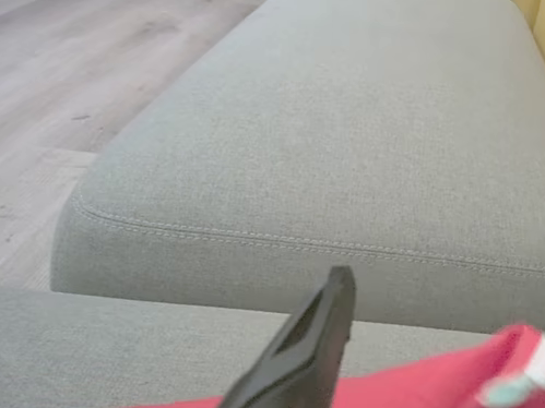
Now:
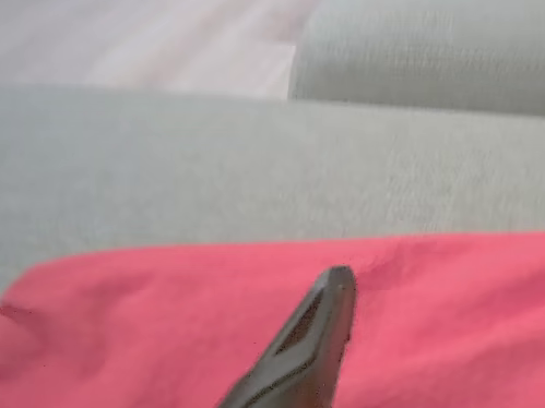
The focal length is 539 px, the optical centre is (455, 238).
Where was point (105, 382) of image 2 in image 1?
out of view
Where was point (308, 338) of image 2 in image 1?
on the gripper
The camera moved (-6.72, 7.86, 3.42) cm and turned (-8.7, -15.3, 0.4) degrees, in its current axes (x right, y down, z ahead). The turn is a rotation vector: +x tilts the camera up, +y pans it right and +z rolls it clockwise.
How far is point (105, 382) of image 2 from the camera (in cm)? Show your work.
Match in image 1: out of view, so can't triangulate
Depth ~ 16.2 cm
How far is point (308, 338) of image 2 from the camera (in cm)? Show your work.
Match in image 1: it moves with the camera, so can't triangulate
Depth ~ 8.9 cm
